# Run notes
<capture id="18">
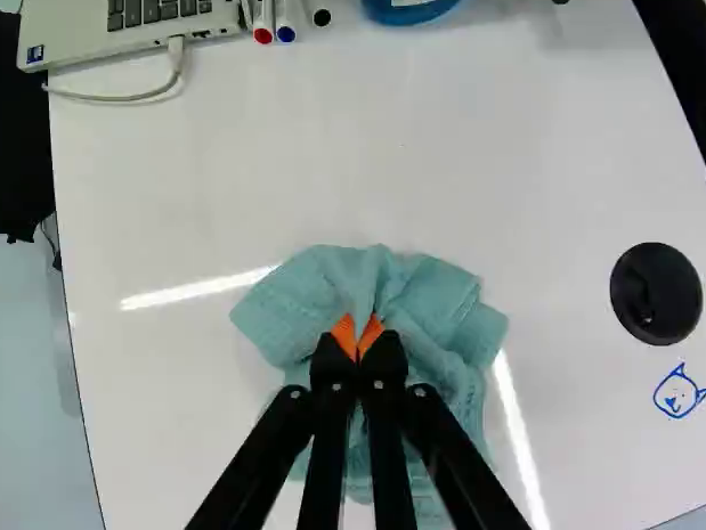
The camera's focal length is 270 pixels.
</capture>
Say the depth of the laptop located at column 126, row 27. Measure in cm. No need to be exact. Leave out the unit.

26

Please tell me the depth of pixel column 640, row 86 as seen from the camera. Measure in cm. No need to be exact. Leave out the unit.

26

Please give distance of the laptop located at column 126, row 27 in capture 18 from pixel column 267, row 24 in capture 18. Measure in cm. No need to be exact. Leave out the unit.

14

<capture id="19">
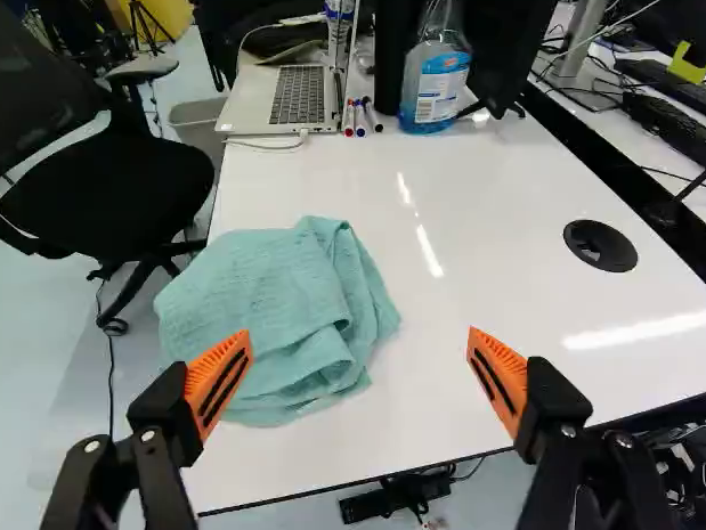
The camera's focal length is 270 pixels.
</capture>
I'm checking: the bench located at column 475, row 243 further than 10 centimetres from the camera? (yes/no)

yes

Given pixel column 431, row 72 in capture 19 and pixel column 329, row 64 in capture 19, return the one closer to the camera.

pixel column 431, row 72 in capture 19

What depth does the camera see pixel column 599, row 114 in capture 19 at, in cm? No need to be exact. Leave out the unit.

55

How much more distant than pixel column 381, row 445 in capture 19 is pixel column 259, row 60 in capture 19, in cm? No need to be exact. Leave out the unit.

50

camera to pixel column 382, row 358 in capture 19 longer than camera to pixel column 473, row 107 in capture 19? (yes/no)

no

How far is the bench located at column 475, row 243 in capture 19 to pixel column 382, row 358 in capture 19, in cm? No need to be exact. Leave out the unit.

20

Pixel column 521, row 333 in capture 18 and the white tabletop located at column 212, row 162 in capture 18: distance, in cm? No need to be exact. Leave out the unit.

31

